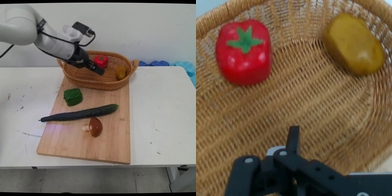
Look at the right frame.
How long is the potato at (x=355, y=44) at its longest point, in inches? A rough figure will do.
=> 4 in end to end.
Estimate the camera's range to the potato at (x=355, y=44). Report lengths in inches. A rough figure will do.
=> Maybe 13 in.
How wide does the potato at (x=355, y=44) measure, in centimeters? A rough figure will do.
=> Close to 6 cm.
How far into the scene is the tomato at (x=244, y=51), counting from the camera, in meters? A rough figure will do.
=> It's roughly 0.30 m from the lens.
